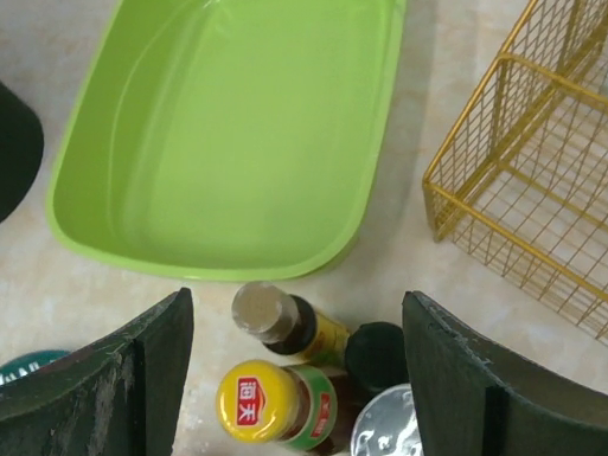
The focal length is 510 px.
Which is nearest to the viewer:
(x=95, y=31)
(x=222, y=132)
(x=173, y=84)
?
(x=222, y=132)

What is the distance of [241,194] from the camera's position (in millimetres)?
469

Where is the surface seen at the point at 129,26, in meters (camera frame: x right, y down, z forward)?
(-0.170, -0.197, 0.501)

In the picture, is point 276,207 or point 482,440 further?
point 276,207

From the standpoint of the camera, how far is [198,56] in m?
0.55

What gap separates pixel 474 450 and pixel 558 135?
14.69 inches

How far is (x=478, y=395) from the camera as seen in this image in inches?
3.32

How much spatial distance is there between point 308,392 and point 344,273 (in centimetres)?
19.2

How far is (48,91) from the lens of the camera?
59.8cm

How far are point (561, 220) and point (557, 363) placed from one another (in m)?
0.10

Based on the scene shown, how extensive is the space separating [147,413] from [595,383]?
334 mm

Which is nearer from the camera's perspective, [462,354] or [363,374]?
[462,354]

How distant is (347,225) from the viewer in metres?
0.34

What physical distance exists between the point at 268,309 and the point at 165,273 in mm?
137

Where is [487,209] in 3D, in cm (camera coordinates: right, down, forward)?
(14.4, -1.5, 39.9)

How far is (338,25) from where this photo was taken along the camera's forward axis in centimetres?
50.7

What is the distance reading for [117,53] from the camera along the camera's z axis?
493 mm

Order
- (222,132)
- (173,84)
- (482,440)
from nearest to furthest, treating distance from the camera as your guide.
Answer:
(482,440)
(222,132)
(173,84)

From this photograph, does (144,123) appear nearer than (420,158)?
No

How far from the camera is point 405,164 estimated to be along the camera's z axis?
1.433 ft

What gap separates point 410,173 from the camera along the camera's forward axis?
433mm

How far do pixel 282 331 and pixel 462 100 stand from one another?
28.3 centimetres

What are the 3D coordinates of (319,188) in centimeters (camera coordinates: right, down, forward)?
(1.4, -3.4, 44.9)
